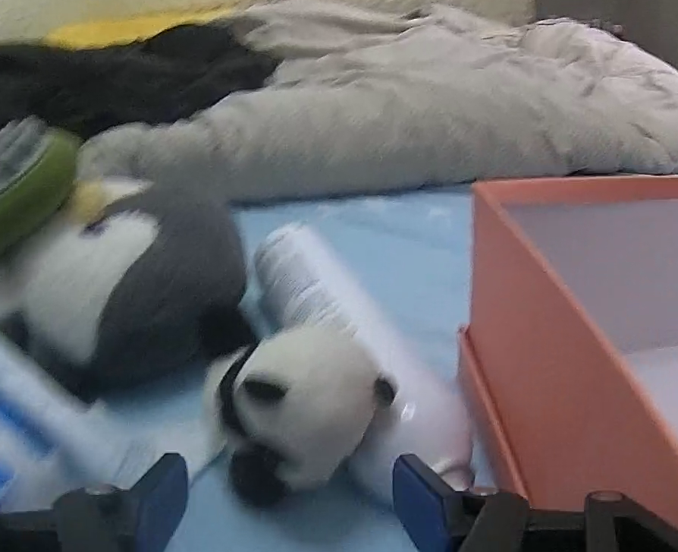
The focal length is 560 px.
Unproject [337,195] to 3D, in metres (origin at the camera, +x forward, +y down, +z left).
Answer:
(0.555, -0.080, 0.001)

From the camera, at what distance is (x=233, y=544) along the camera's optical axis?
233mm

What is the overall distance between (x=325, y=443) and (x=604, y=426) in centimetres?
10.6

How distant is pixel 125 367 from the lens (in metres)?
0.307

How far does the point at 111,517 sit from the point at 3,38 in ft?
6.811

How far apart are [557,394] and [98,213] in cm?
27.1

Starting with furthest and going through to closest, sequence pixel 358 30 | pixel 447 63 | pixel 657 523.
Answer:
pixel 358 30, pixel 447 63, pixel 657 523

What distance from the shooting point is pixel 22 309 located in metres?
0.288

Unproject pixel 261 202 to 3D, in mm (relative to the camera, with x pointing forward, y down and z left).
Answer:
(555, -74, 76)

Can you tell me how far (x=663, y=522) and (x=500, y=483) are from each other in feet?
0.578

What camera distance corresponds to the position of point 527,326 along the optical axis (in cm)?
21.3

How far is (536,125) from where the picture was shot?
21.37 inches

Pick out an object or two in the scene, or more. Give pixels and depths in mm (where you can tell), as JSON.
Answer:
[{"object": "panda plush", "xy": [304, 401], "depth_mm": 205}, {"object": "open orange box", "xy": [568, 347], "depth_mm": 175}, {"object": "grey penguin plush", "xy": [129, 286], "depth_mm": 295}, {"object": "grey quilt", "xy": [431, 96], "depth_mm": 543}, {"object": "white tube", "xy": [340, 310]}]

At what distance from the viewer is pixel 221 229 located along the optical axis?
1.130ft

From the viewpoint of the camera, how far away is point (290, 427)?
205 millimetres

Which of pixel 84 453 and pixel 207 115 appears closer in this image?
pixel 84 453

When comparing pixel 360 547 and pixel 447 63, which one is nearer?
pixel 360 547

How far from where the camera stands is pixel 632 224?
29.0cm
